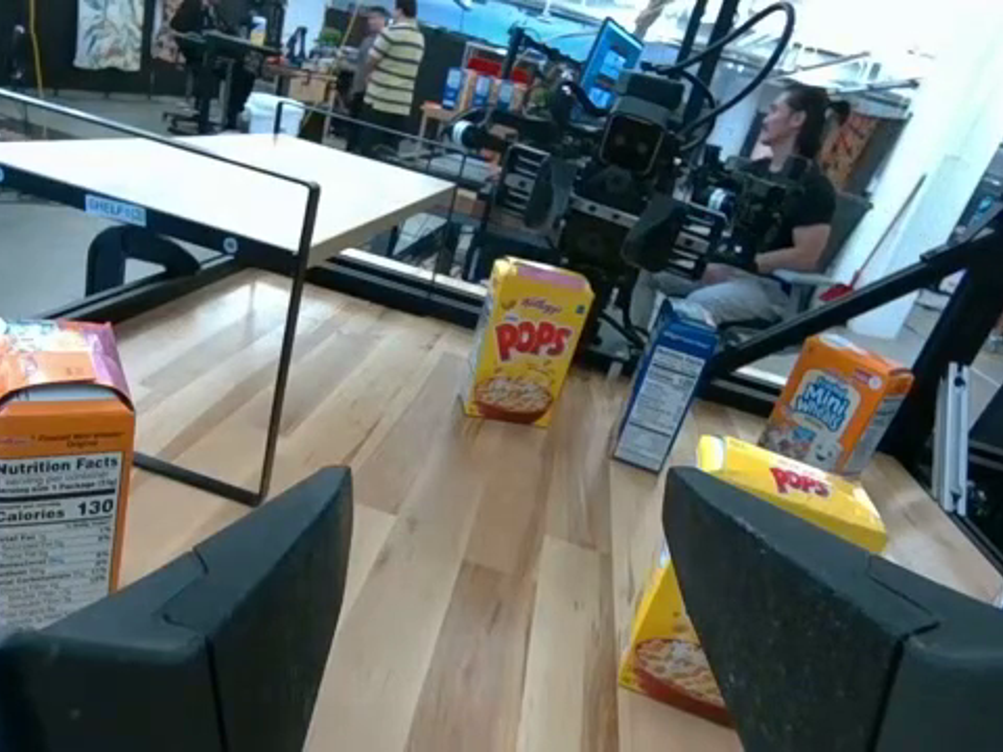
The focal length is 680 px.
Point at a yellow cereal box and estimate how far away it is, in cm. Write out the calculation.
Position in the image: (538, 301)
Opposite edges: (504, 418), (547, 265)
Size in pixels = sqrt((547 - 504)^2 + (418 - 265)^2) = 159 px
True size: about 12.9 cm
Depth = focal length * true size / size in pixels = 680 * 12.9 / 159 = 55.2 cm
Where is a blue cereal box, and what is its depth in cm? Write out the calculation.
Position in the image: (682, 345)
Opposite edges: (635, 464), (696, 308)
Size in pixels = sqrt((696 - 635)^2 + (464 - 308)^2) = 168 px
True size: about 13.0 cm
Depth = focal length * true size / size in pixels = 680 * 13.0 / 168 = 52.6 cm
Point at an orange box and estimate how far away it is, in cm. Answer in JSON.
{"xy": [59, 414], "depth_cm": 20.0}
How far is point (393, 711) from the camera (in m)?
0.279
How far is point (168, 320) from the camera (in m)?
0.575
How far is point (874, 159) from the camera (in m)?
3.467
